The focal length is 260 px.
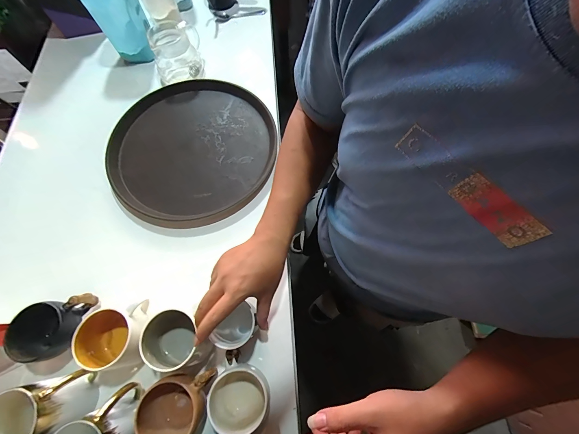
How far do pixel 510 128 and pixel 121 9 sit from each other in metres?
0.734

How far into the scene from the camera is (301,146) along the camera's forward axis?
377 mm

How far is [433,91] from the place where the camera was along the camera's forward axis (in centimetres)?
16.4

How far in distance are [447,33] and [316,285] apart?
1.251 meters

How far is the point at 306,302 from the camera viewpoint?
1.294m

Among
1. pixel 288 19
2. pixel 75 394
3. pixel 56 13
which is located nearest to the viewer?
pixel 75 394

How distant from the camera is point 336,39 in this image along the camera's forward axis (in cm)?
22.7

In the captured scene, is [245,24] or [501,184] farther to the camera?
[245,24]

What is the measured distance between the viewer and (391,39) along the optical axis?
17.3 centimetres

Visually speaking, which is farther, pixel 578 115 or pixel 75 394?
pixel 75 394

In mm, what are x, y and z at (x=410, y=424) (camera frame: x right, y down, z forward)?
(113, 194, 240)

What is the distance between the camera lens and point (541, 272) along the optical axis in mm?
166

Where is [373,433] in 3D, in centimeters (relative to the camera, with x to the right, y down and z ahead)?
(7.9, 20.4, 24.2)

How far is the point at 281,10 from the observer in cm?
108.6

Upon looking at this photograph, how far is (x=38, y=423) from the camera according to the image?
1.005ft

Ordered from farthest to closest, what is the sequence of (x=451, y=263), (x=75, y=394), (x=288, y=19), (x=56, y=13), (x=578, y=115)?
1. (x=288, y=19)
2. (x=56, y=13)
3. (x=75, y=394)
4. (x=451, y=263)
5. (x=578, y=115)

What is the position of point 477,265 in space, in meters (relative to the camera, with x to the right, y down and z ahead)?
(0.146, 0.038, 0.201)

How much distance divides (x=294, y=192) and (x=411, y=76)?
21.8 centimetres

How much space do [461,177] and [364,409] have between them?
9.19 inches

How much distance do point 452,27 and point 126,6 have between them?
2.212ft

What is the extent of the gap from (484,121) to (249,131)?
470 millimetres

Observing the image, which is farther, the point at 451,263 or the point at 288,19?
the point at 288,19

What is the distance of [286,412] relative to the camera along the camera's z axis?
1.247ft
